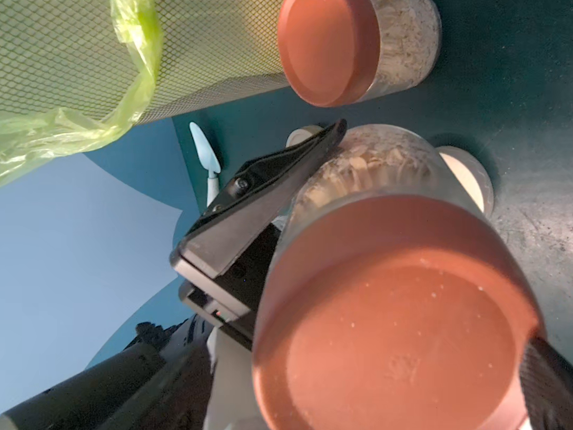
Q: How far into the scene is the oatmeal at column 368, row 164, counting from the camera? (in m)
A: Depth: 0.123 meters.
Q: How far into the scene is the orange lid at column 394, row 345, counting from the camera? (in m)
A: Depth: 0.094 meters.
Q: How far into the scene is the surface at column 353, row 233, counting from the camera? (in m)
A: Depth: 0.091 meters.
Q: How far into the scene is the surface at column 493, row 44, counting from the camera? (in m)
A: Depth: 0.227 meters.
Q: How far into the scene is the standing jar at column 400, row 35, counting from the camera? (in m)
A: Depth: 0.221 meters.
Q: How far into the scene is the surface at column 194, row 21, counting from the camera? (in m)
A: Depth: 0.239 meters.
